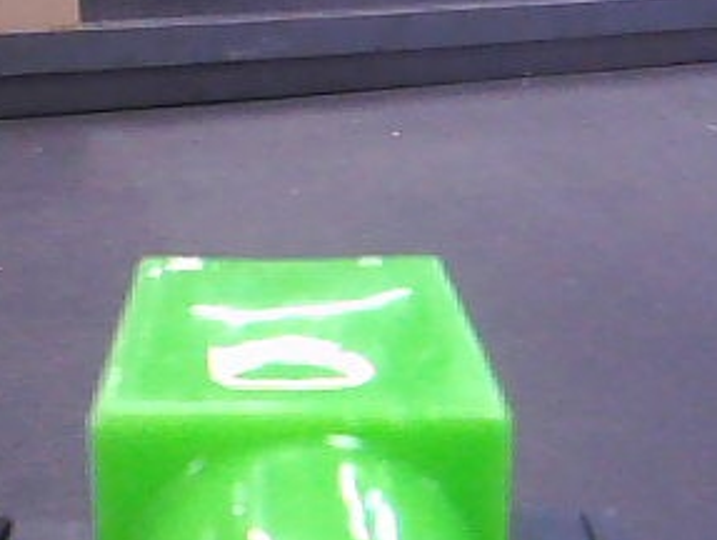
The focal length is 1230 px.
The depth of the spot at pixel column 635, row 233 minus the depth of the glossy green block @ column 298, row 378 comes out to 81.9 centimeters.
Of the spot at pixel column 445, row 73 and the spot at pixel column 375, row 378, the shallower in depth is the spot at pixel column 375, row 378.
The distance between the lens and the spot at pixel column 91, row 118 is 104.6 centimeters.
